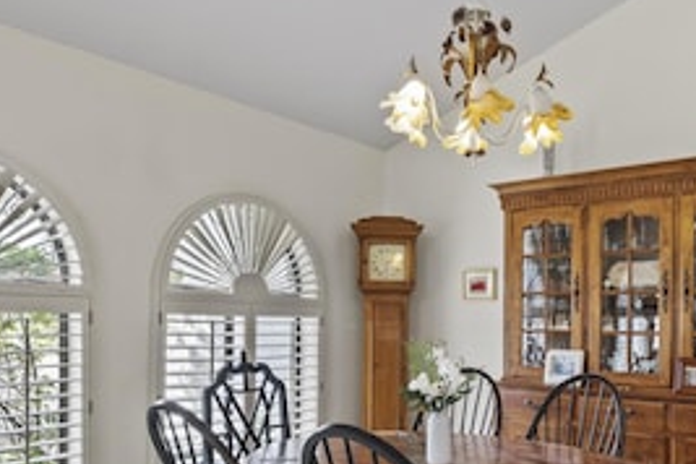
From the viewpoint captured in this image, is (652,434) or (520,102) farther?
(520,102)

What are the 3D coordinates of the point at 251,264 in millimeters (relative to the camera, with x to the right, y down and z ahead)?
(-575, 232, 4640)

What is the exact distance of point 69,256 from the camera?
12.6ft

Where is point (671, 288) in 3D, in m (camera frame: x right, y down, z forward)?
(1.72, 0.30, 3.63)

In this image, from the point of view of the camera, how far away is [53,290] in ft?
12.2

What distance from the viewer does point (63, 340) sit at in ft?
12.4

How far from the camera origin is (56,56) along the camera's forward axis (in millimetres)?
3895

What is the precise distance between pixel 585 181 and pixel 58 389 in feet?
9.83

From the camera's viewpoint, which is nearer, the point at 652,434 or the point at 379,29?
the point at 652,434

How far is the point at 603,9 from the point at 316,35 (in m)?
1.76

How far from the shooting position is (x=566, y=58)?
467cm

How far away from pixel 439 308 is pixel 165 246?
75.7 inches

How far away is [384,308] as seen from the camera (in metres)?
5.04

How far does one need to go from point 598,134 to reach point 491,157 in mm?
778

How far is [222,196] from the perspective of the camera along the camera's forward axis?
4.51 metres

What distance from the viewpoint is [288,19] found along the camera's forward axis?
160 inches

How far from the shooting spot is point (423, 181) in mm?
5319

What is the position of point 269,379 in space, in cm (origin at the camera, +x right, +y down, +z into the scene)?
(-38, 76, 366)

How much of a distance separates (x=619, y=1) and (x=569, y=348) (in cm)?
212

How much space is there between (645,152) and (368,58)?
174 cm
